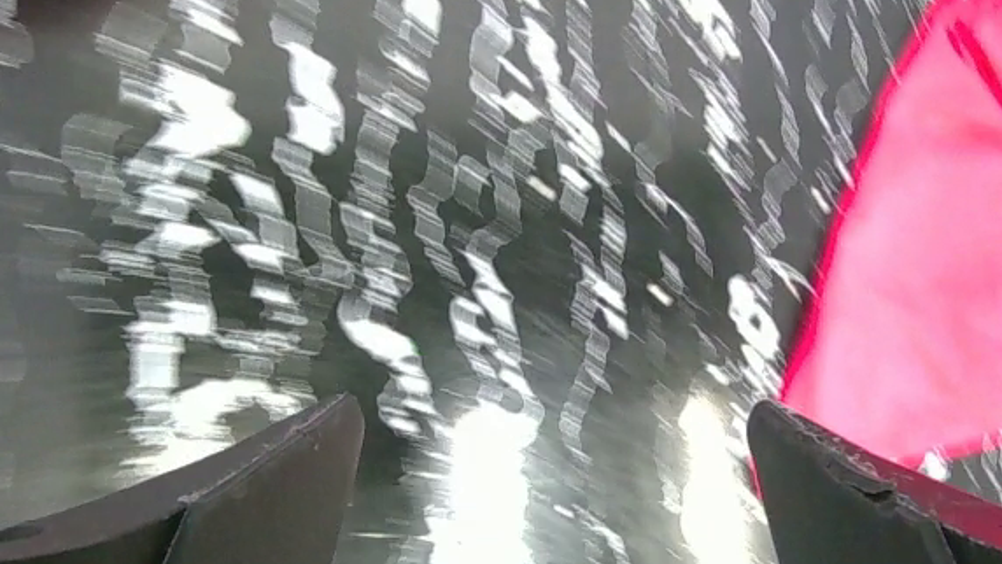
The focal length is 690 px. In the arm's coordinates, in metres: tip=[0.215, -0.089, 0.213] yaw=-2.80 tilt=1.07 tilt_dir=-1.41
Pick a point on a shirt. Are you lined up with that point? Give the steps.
Shirt: pixel (964, 253)
Going straight down, the gripper lands at: (430, 436)
Offset right in the picture ≈ 0.339 m
Offset up in the picture ≈ 0.126 m
Picture right, in the arm's axes = (cos(yaw), sin(yaw)) = (cos(-2.80), sin(-2.80)) = (-0.942, -0.335)
Picture up, in the arm's axes = (-sin(yaw), cos(yaw)) = (0.335, -0.942)
Move = offset right × picture right + offset up × picture up = 0.339 × (-0.942, -0.335) + 0.126 × (0.335, -0.942) = (-0.277, -0.232) m
Target = tip + move = (0.215, -0.089) + (-0.277, -0.232) = (-0.062, -0.321) m
Distance to move = √((-0.277)² + (-0.232)²) = 0.361 m
Lined up (within 0.02 m)? 0.361 ≥ 0.02, so no
